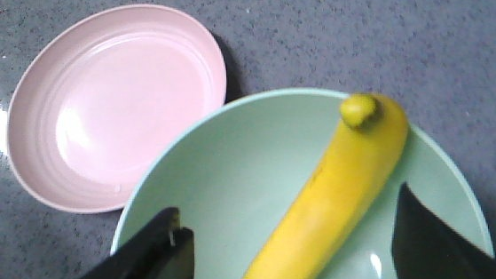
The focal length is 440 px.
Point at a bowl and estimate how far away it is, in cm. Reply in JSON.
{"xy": [135, 73], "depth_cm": 40.3}
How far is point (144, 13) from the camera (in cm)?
40.6
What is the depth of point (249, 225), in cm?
30.5
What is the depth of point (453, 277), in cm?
8.0
